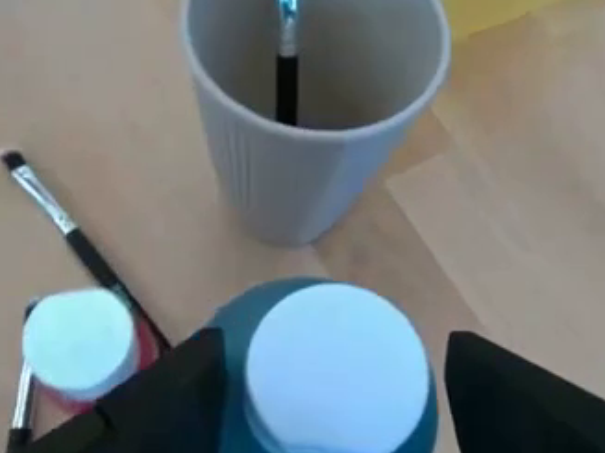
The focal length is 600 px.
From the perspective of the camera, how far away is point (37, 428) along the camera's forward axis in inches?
8.87

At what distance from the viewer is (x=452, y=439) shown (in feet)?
0.807

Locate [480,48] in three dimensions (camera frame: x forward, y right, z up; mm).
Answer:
(336, 97, 97)

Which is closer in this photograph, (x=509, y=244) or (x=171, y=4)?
(x=509, y=244)

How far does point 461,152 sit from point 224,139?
0.508ft

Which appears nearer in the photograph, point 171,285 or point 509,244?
point 171,285

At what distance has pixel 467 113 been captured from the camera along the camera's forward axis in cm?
31.6

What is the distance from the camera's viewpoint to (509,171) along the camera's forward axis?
30.5 cm

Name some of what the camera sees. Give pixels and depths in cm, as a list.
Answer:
- brush [285, 19]: 21.2 cm
- white cap [330, 376]: 8.8 cm
- red white-capped bottle [80, 342]: 14.4 cm

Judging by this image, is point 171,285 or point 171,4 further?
point 171,4

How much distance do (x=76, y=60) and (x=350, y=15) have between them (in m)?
0.152

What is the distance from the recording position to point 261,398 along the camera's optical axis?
86mm

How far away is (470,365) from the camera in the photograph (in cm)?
9.5

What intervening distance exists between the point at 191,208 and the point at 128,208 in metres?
0.028

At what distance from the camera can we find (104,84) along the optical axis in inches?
11.60

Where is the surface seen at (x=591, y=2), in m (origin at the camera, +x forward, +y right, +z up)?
(0.362, 0.169, 0.131)

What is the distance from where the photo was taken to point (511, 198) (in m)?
0.298

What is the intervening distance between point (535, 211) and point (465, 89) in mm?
75
